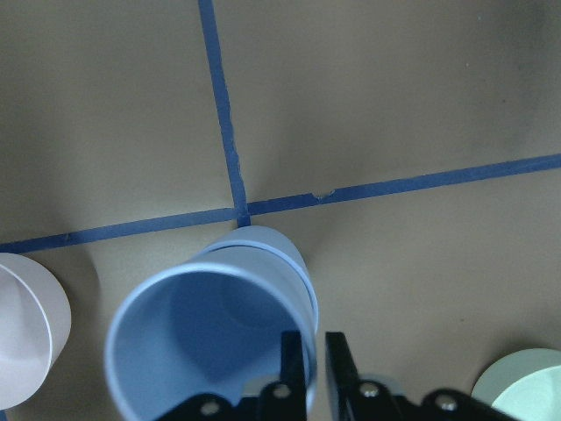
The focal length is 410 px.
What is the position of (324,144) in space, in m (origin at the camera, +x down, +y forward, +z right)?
(-0.049, 0.293, 0.031)

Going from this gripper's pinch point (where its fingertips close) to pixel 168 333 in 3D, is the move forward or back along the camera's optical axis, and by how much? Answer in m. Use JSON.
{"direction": "forward", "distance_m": 0.048}

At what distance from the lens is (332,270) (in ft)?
1.013

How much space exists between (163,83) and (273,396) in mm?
244

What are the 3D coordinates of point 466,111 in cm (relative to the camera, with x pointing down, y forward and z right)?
(-7.0, 28.4, 12.9)

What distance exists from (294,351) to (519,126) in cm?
24.1

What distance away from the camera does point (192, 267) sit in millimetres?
166

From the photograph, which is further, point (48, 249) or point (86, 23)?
point (48, 249)

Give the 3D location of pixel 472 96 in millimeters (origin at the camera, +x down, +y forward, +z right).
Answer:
(-80, 282, 133)

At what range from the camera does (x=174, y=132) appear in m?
0.298

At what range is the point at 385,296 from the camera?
310 millimetres

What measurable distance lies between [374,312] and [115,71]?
26.2 centimetres

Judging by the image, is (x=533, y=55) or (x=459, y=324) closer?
(x=533, y=55)

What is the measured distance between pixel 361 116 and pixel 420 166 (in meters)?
0.055

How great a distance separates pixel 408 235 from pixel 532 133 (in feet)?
0.361

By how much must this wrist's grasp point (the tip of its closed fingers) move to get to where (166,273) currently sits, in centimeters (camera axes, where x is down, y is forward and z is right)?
(-3.1, 1.9, -6.3)

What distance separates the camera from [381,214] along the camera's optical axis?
29.9 centimetres

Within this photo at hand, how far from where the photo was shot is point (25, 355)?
12.95 inches

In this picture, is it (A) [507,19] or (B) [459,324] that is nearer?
(A) [507,19]

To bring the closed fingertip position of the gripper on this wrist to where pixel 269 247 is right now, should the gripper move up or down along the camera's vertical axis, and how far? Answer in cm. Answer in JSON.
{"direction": "up", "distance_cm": 3.8}

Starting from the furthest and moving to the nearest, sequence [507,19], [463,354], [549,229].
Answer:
[463,354] > [549,229] > [507,19]

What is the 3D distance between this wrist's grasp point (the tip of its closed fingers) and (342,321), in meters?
0.161

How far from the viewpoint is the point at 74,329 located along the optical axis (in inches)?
12.83

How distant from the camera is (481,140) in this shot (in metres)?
0.287

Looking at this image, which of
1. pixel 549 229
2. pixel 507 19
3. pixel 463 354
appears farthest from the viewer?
pixel 463 354

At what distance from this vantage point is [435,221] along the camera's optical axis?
0.298m

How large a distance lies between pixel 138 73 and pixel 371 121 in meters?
0.170
